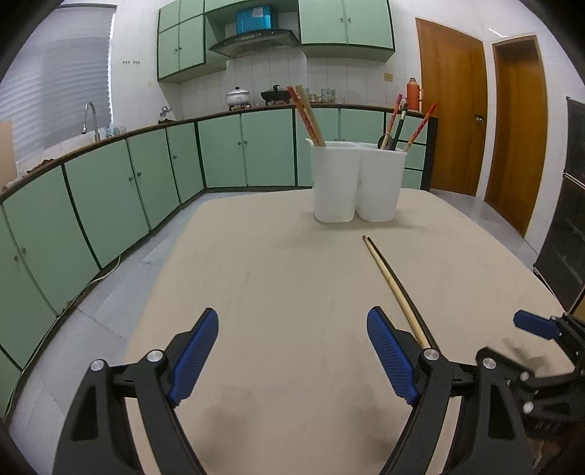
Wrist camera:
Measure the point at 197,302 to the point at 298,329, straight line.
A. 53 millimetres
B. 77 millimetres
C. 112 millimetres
C.
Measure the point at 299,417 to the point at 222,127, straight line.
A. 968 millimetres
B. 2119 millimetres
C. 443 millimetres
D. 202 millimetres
B.
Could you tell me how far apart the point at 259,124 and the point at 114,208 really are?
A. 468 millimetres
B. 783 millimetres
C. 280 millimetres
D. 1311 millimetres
D.
